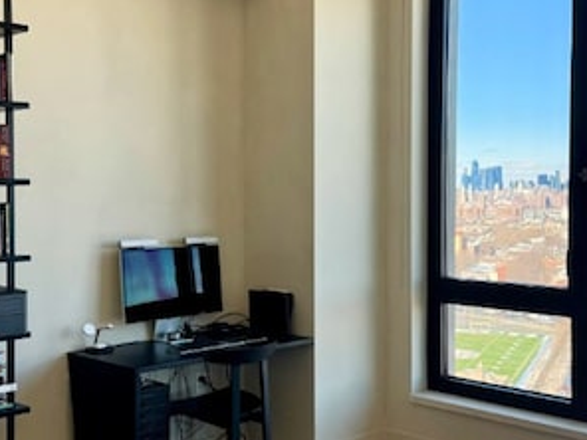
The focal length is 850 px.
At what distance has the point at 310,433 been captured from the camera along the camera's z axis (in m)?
4.16

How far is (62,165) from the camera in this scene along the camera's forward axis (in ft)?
12.4

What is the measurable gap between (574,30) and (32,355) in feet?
9.19

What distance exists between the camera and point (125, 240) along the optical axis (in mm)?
3991

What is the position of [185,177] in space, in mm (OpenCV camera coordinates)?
(-540, -213, 4244)

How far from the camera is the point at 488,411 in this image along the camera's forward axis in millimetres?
4040

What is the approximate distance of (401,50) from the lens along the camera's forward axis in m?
4.39

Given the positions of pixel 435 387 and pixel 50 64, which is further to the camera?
pixel 435 387

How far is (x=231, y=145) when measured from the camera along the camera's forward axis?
175 inches

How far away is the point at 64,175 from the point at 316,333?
1.41 metres

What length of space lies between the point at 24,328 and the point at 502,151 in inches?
93.0

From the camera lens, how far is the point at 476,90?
4.27 meters

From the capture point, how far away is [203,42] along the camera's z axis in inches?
169

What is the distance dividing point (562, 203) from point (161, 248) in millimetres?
1887

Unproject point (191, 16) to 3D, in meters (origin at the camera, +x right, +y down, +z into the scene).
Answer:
(-0.51, -1.01, 4.24)

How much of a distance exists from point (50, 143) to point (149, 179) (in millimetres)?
549

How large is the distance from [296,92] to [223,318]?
48.1 inches

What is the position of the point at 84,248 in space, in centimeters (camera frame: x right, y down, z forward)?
(-95, 13, 385)

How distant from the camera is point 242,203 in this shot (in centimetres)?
450
